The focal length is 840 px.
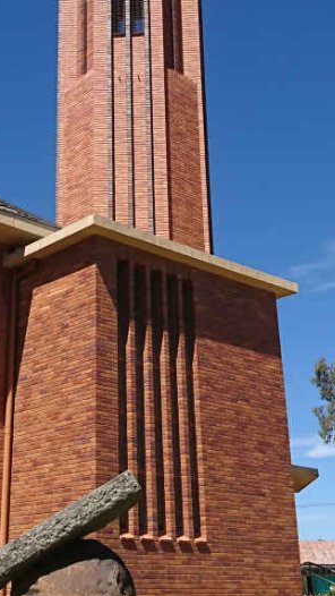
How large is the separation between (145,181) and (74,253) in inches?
173

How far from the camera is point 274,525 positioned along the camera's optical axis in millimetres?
16101

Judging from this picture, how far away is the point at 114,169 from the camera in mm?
18462

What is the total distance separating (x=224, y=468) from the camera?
15.4 metres

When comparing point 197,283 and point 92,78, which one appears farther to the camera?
point 92,78

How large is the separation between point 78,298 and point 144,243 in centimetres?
161

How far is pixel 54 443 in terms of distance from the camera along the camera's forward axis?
13779 millimetres

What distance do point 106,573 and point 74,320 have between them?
27.2 ft

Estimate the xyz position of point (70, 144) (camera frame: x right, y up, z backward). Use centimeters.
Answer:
(-226, 359, -1940)

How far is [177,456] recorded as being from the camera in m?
14.8

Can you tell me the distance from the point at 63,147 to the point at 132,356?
7.12m

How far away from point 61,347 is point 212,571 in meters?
4.54

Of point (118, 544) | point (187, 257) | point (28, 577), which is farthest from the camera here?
point (187, 257)

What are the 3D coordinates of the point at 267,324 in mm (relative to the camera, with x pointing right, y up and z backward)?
(1994, -512, -17245)

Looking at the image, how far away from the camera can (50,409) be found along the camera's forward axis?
1411 cm

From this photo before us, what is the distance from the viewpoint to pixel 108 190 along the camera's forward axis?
18217mm

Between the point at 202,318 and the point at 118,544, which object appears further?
the point at 202,318

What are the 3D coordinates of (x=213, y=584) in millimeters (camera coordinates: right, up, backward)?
(744, -4767, -14592)

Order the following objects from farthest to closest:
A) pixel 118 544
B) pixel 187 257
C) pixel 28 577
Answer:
pixel 187 257, pixel 118 544, pixel 28 577

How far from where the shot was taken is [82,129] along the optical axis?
1913 centimetres

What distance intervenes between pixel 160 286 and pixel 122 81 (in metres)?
6.06

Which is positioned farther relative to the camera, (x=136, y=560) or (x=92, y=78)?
(x=92, y=78)

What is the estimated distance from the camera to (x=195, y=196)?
19.1m
